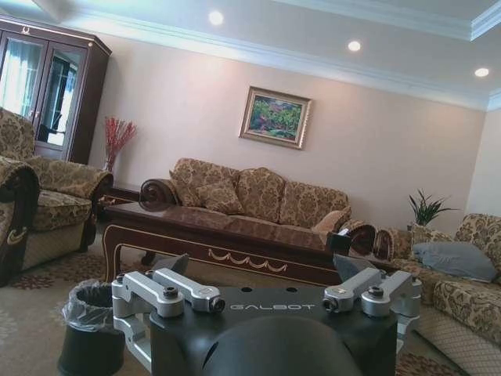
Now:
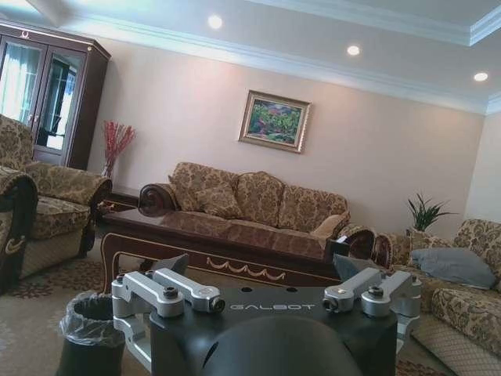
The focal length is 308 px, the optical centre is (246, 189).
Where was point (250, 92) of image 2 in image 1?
[250, 88]
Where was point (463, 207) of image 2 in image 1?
[463, 203]
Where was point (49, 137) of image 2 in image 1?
[50, 134]
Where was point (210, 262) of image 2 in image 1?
[211, 253]
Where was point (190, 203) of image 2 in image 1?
[191, 198]
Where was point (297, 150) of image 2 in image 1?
[298, 146]
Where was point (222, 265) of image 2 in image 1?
[224, 257]
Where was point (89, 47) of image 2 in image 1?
[90, 43]
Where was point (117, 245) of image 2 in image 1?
[118, 237]
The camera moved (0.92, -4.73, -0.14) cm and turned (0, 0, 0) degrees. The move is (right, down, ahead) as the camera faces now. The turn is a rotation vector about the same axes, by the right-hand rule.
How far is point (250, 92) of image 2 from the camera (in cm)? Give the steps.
Same point in image 1: (250, 88)
Lens distortion: small
Without the rotation = (250, 88) rotated by (0, 0, 0) degrees = (250, 88)
Disparity in y = 88 - 92 = -4 px, too small to triangulate
Estimated depth ≈ 377.6 cm
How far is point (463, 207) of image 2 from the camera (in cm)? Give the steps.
Same point in image 1: (463, 203)
Lens distortion: small
Without the rotation = (463, 203) rotated by (0, 0, 0) degrees = (463, 203)
Disparity in y = 203 - 207 = -4 px, too small to triangulate
Estimated depth ≈ 377.3 cm
